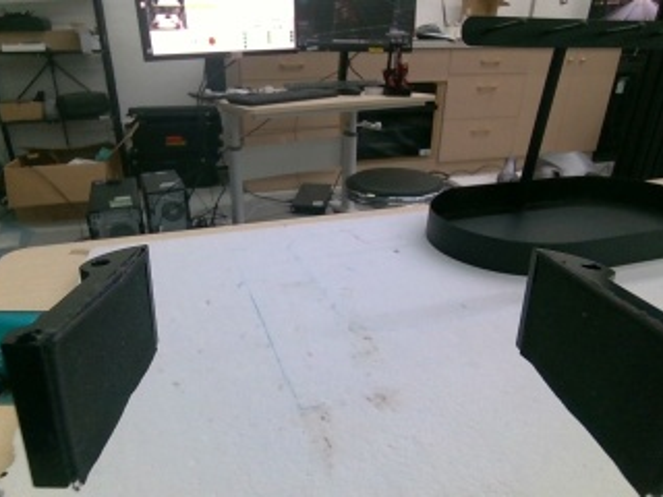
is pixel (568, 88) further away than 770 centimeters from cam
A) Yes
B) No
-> B
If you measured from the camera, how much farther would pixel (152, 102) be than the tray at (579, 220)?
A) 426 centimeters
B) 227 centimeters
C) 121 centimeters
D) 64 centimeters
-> B
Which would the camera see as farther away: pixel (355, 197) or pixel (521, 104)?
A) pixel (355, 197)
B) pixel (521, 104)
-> B
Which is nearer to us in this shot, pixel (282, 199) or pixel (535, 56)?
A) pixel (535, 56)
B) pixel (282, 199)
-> B
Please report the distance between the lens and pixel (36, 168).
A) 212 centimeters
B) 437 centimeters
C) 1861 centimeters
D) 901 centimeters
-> A
